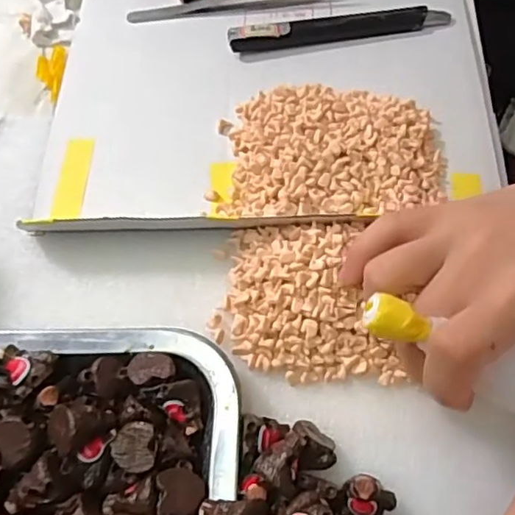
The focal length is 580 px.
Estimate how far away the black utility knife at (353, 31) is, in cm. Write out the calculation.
Opposite edges: (229, 43), (451, 16)
True span parallel to the image plane ≈ 13.5 cm
Apparent span = √((451 - 229)² + (43 - 16)²) = 224 px
Distance from the camera = focal length · true span / apparent span = 580 · 13.5 / 224 = 35.0 cm
